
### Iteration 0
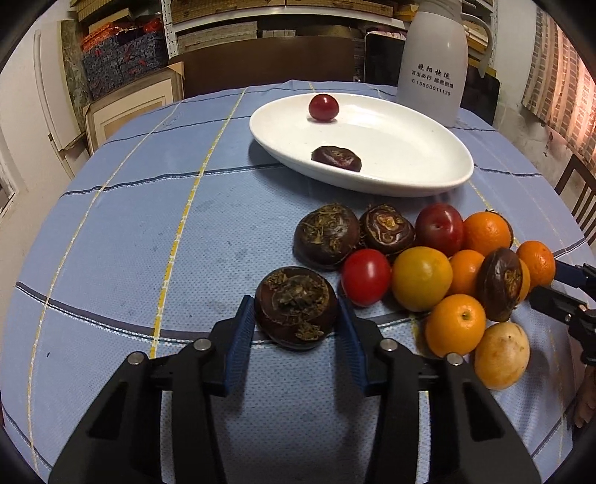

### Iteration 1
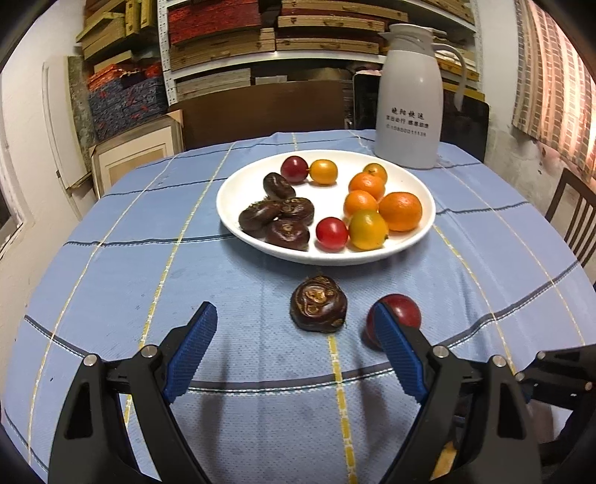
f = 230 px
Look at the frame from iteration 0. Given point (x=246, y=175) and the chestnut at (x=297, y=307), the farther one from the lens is point (x=246, y=175).
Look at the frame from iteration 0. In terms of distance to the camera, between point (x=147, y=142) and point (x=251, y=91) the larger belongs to point (x=251, y=91).
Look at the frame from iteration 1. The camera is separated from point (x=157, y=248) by 24.3 centimetres.
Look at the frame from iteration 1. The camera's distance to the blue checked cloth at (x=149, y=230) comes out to 27.3 centimetres.
